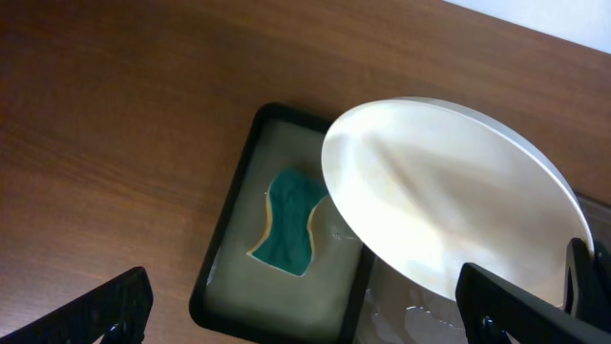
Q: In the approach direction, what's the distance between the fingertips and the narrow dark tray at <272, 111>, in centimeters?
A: I'd say 32.9 cm.
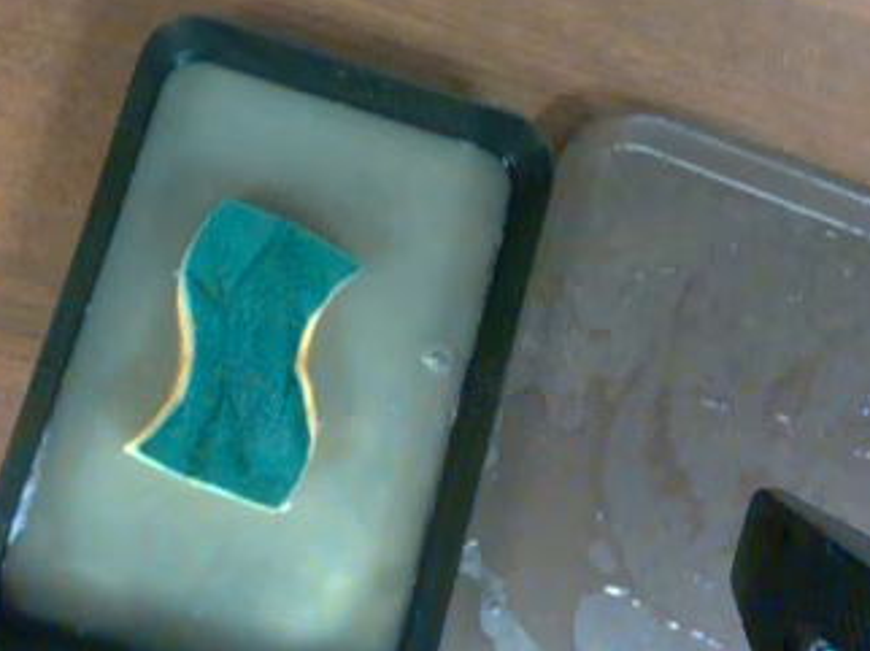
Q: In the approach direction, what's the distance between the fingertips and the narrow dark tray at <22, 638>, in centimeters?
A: I'd say 17.3 cm.
